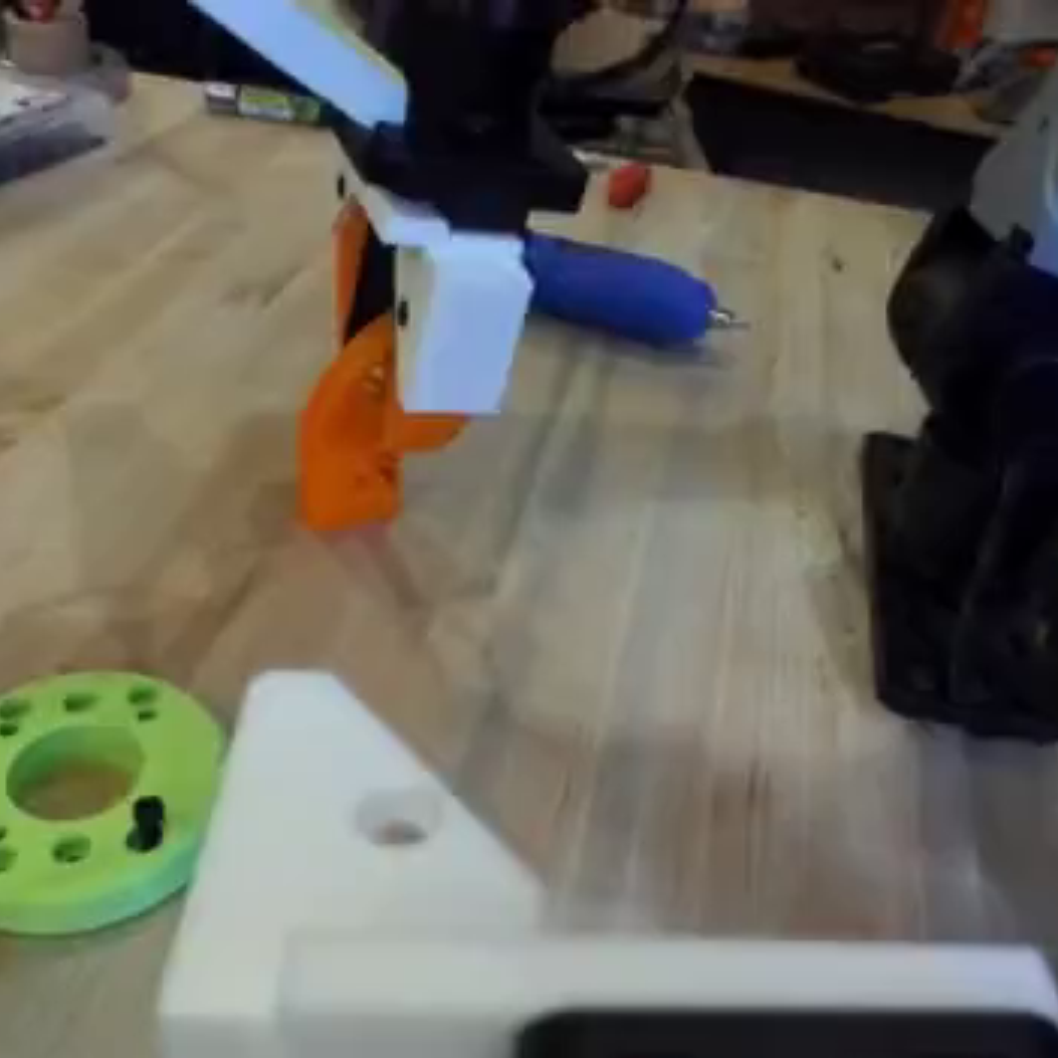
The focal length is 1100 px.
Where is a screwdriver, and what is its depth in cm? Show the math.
Pixel: (619, 290)
Edge pixels: (619, 337), (639, 258)
Span in the image = sqrt((639 - 619)**2 + (337 - 258)**2) = 81 px
Actual span ~ 4.5 cm
Depth = focal length * actual span / span in the image = 1100 * 4.5 / 81 = 61.1 cm
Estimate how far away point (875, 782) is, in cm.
38.7
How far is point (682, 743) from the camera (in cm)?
39.1
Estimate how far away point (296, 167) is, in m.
0.805
